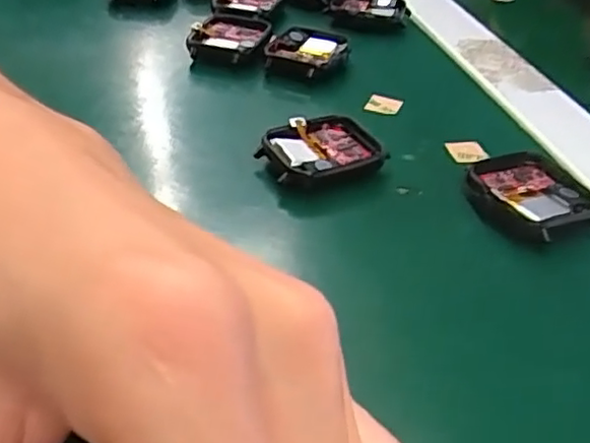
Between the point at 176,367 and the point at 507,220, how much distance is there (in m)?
0.174

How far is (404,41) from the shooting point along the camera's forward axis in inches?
14.93

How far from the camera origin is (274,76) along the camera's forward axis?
1.082 ft

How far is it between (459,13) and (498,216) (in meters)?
0.239

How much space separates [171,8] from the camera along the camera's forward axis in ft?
1.321

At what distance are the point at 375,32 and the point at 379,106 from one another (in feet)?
0.306

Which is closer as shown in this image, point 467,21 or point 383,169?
point 383,169

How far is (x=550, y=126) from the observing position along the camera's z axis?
316 millimetres

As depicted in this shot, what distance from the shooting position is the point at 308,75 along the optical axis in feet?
1.071

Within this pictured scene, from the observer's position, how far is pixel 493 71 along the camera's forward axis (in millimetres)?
349

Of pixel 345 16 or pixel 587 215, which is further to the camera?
pixel 345 16

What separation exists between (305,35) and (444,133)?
0.349 feet

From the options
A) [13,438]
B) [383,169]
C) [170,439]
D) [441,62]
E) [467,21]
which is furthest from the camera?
[467,21]

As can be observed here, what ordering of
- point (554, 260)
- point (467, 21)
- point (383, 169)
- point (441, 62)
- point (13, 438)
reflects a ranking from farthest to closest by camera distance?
point (467, 21) → point (441, 62) → point (383, 169) → point (554, 260) → point (13, 438)

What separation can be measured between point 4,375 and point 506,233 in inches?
7.09

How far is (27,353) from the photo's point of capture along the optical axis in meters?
0.103

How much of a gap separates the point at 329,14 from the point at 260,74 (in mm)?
87

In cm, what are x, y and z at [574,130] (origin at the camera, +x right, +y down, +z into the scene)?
(13.2, -4.3, 30.9)

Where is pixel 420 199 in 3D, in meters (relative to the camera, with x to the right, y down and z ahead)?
(0.049, -0.009, 0.259)

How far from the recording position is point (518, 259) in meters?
0.238

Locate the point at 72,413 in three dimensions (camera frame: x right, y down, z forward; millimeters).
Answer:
(-31, 27, 94)

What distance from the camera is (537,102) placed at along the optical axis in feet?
1.079
